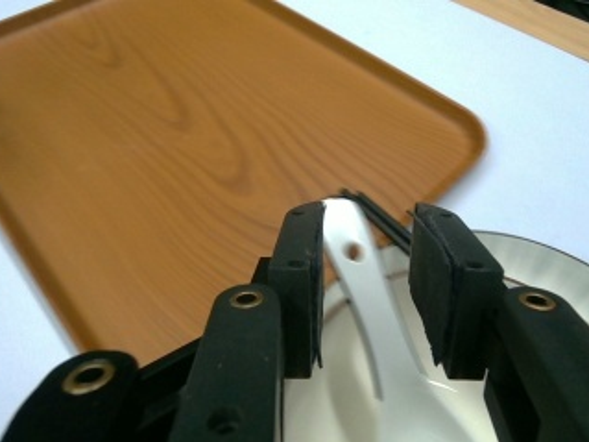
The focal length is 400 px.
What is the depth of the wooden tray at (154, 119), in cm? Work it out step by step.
Physical span: about 26.4 cm
Edges: (6, 227), (336, 37)
Apparent span = sqrt((336 - 6)^2 + (227 - 37)^2) = 381 px
Depth = focal length * physical span / apparent span = 400 * 26.4 / 381 = 27.7 cm
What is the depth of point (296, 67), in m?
0.31
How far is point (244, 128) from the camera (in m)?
0.28
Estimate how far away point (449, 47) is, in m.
0.33
